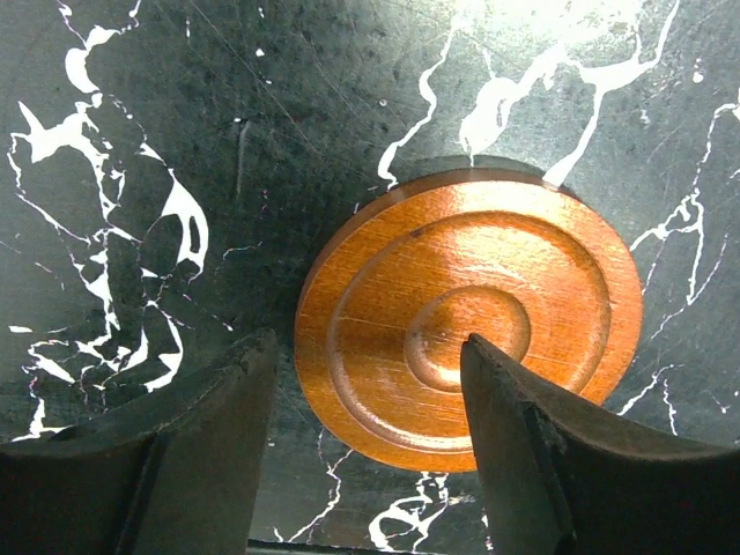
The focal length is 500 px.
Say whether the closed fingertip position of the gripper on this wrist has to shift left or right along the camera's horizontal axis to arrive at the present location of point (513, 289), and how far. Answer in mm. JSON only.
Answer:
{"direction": "right", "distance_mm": 44}

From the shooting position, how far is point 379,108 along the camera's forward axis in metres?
0.13

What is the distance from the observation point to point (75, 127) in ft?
0.42

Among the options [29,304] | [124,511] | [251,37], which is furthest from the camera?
[29,304]

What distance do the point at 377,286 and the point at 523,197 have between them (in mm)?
47

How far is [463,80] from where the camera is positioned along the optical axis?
129 mm

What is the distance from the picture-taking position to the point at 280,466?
7.46 inches

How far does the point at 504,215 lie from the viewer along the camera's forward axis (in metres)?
0.14

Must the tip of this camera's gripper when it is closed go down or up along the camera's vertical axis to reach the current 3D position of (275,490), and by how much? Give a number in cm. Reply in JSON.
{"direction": "down", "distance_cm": 6.5}

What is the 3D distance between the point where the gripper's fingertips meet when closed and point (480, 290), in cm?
3.7

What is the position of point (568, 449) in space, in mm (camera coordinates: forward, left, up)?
(69, -28, -24)

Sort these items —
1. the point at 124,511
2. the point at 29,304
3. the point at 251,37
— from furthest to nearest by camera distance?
the point at 29,304 > the point at 251,37 > the point at 124,511

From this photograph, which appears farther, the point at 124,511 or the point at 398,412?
the point at 398,412

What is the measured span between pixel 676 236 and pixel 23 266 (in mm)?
198

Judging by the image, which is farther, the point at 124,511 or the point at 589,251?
the point at 589,251

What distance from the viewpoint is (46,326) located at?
154 mm

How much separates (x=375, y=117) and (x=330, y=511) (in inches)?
6.16

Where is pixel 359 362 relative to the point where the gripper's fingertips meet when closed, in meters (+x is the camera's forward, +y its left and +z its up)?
(0.009, 0.003, -0.008)

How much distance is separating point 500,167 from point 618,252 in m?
0.04

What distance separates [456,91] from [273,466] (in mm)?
146

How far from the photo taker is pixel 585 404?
0.09 metres

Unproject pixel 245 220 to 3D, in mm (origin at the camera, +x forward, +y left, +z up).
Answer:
(143, 35, 16)

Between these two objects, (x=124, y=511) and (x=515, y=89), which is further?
(x=515, y=89)

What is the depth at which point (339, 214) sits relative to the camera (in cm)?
14.4

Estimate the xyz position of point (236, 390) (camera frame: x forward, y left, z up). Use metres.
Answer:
(0.109, 0.029, -0.025)

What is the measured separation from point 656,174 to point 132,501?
152 mm

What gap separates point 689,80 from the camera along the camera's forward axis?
13.3 cm
